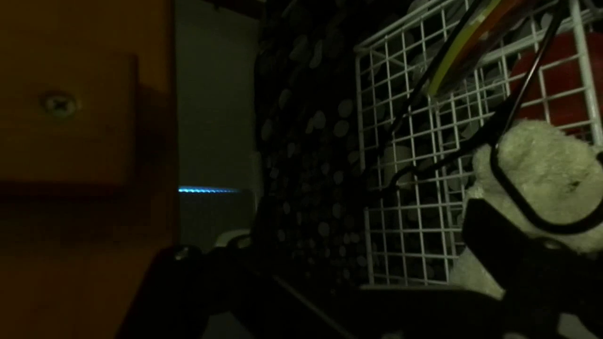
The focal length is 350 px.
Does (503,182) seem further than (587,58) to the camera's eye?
No

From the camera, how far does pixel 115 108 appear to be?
0.114 m

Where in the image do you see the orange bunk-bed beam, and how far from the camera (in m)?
(85, 141), 0.107 m

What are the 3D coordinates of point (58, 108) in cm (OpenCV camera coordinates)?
(-7.4, -1.9, 10.4)

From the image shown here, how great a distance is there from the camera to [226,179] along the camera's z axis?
130.2 centimetres

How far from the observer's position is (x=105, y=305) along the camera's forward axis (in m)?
0.122

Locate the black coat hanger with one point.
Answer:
(489,127)

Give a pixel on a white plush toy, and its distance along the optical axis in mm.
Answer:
[547, 169], 233 mm

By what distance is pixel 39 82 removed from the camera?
10.3 cm

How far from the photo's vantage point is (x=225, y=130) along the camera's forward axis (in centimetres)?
133.5

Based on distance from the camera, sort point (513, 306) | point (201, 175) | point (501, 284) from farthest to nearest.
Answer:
point (201, 175) > point (501, 284) > point (513, 306)

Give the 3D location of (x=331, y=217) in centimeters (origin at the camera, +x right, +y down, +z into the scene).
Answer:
(7.8, 13.4, 98.2)

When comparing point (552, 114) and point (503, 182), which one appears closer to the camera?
point (503, 182)

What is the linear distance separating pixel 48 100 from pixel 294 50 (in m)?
1.127

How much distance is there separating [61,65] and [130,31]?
42 mm

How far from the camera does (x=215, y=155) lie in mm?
1290

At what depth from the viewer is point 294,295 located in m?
0.084

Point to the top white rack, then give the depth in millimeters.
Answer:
(585, 70), 263 millimeters

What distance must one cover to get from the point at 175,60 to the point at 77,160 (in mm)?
70

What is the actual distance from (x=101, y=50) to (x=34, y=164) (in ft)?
0.139

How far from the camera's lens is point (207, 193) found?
1.243 meters
